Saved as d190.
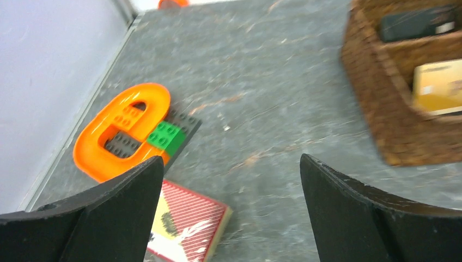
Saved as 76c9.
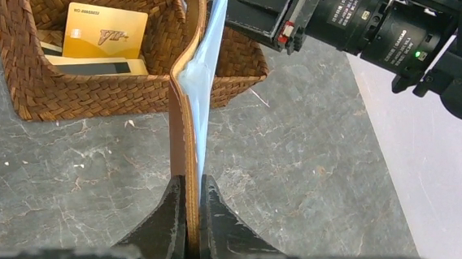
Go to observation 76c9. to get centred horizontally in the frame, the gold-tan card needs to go right.
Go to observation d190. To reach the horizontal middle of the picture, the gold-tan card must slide left.
